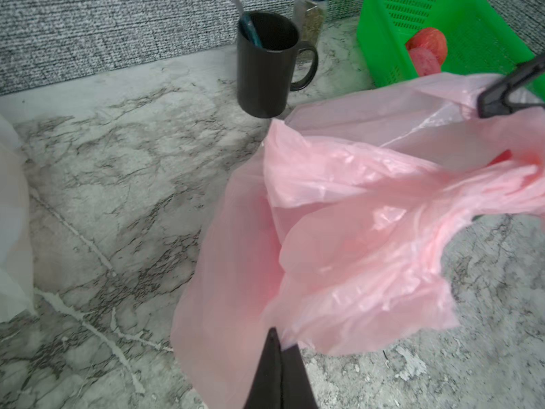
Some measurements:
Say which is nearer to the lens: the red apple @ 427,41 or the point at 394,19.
I'd say the red apple @ 427,41.
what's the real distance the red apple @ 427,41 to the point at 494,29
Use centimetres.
Around 14.9 centimetres.
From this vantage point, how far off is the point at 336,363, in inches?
Roughly 8.9 inches from the viewpoint.
